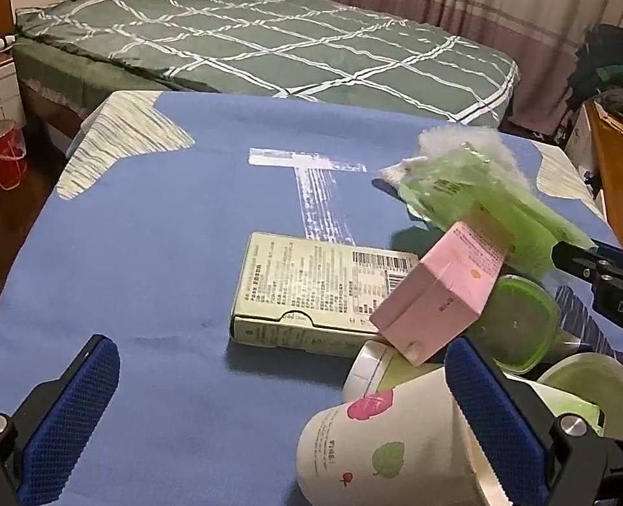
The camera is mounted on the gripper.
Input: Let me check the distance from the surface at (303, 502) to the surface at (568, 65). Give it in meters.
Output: approx. 3.04 m
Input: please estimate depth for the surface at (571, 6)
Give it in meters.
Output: approx. 1.94 m
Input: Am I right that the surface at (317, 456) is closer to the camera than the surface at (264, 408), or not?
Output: yes
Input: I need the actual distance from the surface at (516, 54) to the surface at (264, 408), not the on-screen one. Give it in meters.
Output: approx. 2.99 m
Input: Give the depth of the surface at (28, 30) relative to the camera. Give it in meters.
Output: approx. 1.33 m
